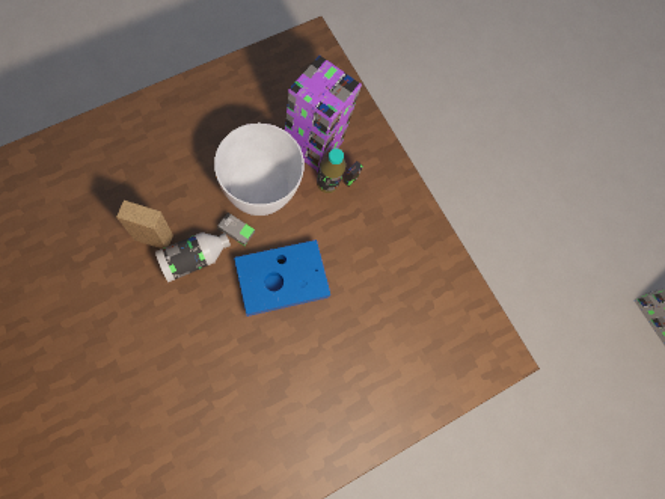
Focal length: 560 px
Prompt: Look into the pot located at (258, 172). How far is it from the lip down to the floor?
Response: 13.4 cm.

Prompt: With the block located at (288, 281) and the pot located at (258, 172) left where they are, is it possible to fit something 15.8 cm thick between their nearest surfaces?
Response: No.

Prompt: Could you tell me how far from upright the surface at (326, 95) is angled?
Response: 90 deg.

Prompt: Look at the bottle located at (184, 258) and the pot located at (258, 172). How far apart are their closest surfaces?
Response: 6.0 cm.

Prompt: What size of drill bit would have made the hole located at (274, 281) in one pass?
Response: 4.1 cm.

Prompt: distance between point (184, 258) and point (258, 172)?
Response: 27.1 cm.

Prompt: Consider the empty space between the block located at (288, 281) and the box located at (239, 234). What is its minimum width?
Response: 2.9 cm.

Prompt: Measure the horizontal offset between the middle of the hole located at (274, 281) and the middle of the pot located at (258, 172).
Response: 22.6 cm.

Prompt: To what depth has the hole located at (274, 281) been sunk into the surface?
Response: 3.4 cm.

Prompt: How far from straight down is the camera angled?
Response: 16 deg.

